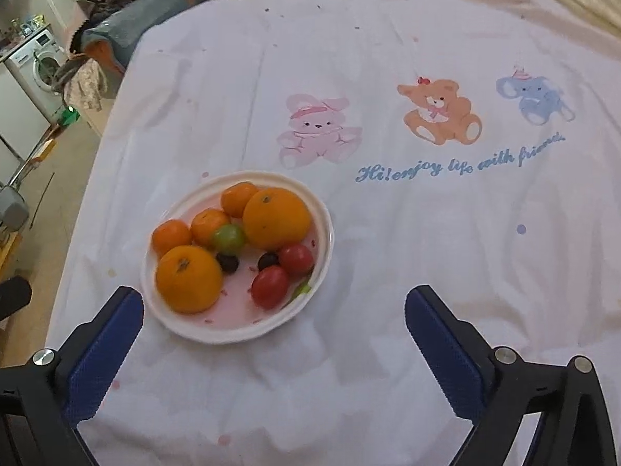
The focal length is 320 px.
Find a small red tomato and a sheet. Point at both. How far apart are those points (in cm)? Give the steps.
Small red tomato: at (270, 284), depth ≈ 26.7 cm
Sheet: at (524, 168), depth ≈ 26.9 cm
Offset across the image ≈ 29.5 cm
Depth offset = 26.9 - 26.7 = 0.2 cm
Total distance = sqrt(offset across the image^2 + depth offset^2) = sqrt(29.5^2 + 0.2^2) = 29.5 cm
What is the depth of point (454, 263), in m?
0.243
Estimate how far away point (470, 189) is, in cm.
28.3
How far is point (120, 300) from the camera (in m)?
0.096
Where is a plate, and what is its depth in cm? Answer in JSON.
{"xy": [233, 320], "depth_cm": 27.4}
